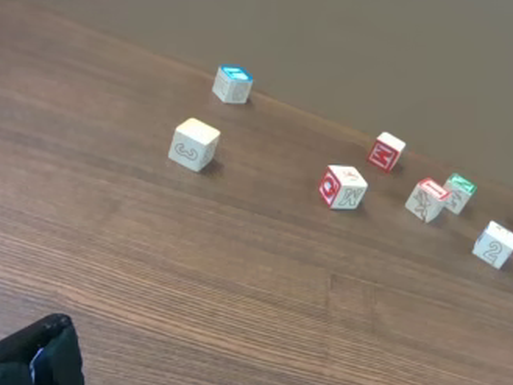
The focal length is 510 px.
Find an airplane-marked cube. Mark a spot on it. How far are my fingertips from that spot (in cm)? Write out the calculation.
Where the fingertips would meet: at (323, 341), depth ≈ 9.5 cm
Airplane-marked cube: at (194, 142), depth ≈ 42.3 cm
Ahead = object depth - fingertip depth = 42.3 - 9.5 = 32.8 cm
Right of the fingertips ≈ -11.1 cm
Down from the fingertips ≈ -5.0 cm
Straight-line distance = sqrt(ahead^2 + right^2 + down^2) = sqrt(32.8^2 + (-11.1)^2 + (-5.0)^2) = 35.0 cm
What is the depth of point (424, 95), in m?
0.62
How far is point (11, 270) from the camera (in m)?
0.28
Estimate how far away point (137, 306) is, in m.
0.30
